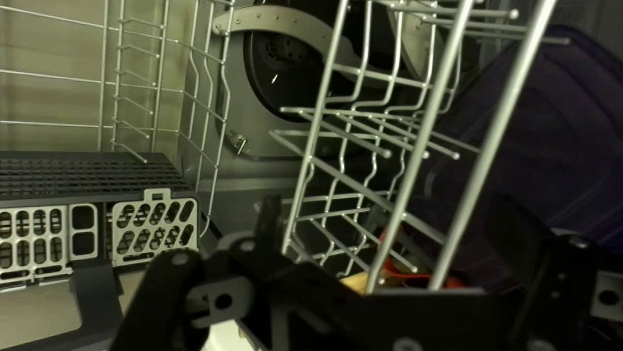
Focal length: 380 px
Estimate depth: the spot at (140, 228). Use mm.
Around 414 millimetres

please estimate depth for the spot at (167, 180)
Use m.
Around 0.46 metres

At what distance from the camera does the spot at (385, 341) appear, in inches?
Around 3 inches

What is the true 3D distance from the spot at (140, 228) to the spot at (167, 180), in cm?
Around 7 centimetres

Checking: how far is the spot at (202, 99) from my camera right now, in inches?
Around 24 inches

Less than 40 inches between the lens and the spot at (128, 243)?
Yes

